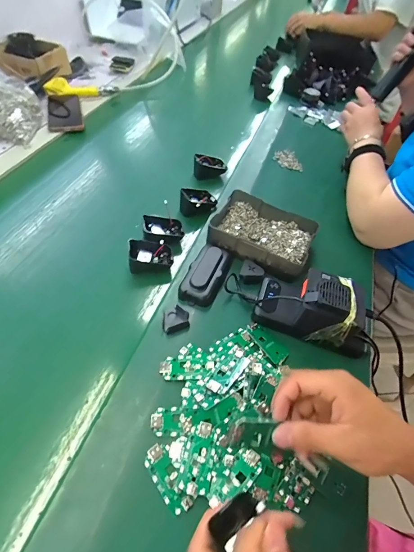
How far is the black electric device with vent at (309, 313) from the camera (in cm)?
42.7
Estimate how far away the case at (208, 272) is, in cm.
47.8
